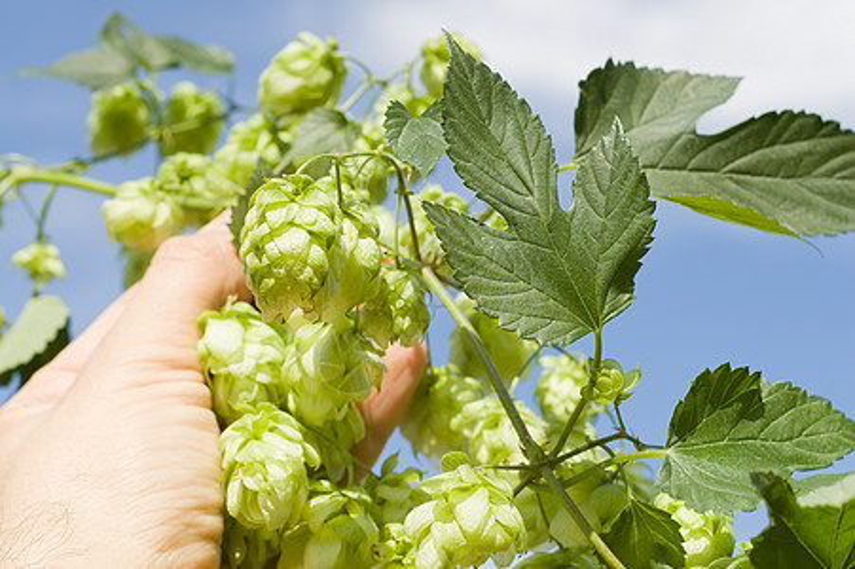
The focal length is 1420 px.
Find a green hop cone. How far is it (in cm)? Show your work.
Pixel: (289, 245)
Edge pixels: (283, 319), (296, 175)
Apparent size = √((296 - 283)² + (319 - 175)²) = 145 px
Physical size ≈ 3.7 cm
Distance from the camera = focal length · physical size / apparent size = 1420 · 3.7 / 145 = 36.2 cm
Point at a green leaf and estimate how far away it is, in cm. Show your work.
Pixel: (541, 236)
Edge pixels: (450, 42), (601, 327)
Apparent size = √((601 - 450)² + (327 - 42)²) = 323 px
Physical size ≈ 8.6 cm
Distance from the camera = focal length · physical size / apparent size = 1420 · 8.6 / 323 = 37.8 cm
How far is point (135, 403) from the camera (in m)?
0.484
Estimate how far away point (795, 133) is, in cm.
43.6
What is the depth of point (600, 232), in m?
0.375
